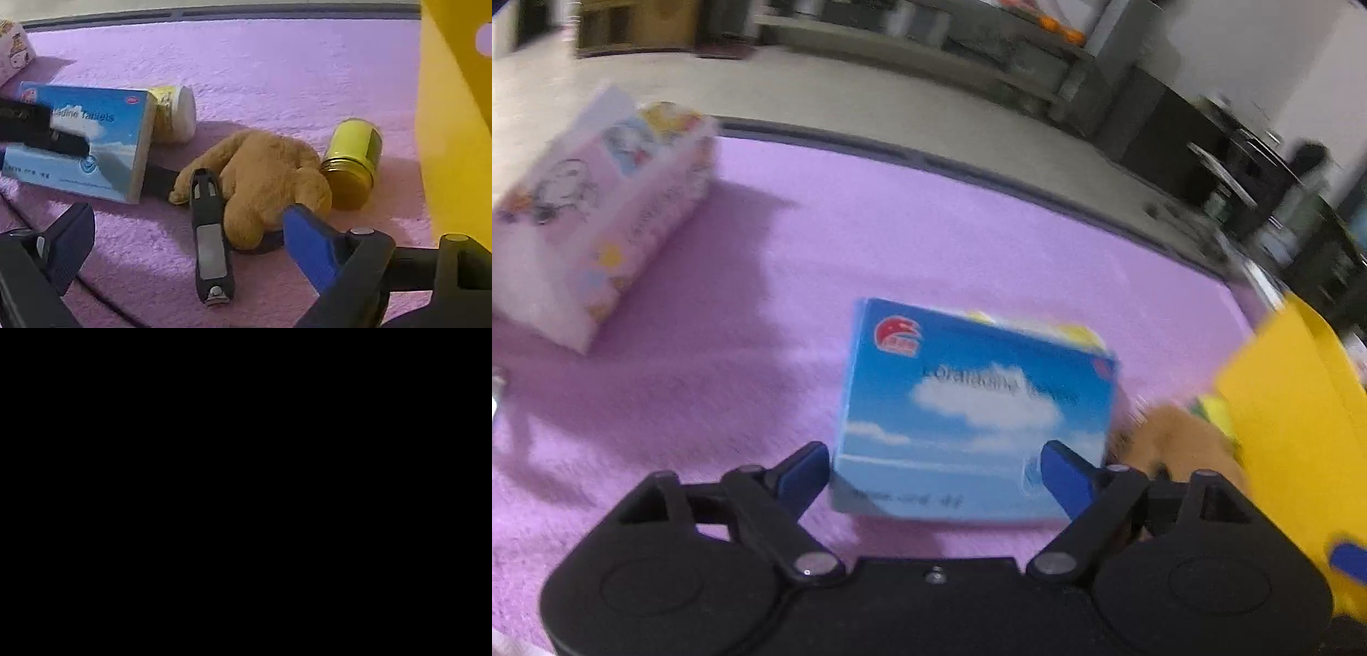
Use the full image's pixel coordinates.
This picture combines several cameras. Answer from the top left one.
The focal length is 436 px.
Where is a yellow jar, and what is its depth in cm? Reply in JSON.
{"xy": [353, 160], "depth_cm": 25.8}
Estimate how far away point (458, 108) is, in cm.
18.4
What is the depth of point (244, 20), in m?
0.506
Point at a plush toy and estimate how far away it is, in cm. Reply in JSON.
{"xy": [262, 177], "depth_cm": 25.5}
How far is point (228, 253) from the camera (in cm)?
23.7
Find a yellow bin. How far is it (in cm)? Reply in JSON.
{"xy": [478, 142], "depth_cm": 15.5}
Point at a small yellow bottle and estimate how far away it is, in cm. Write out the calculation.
Location: (175, 113)
Opposite edges: (170, 85), (174, 143)
Apparent size = sqrt((174 - 170)**2 + (143 - 85)**2) = 58 px
Real size ~ 4.5 cm
Depth = focal length * real size / apparent size = 436 * 4.5 / 58 = 33.8 cm
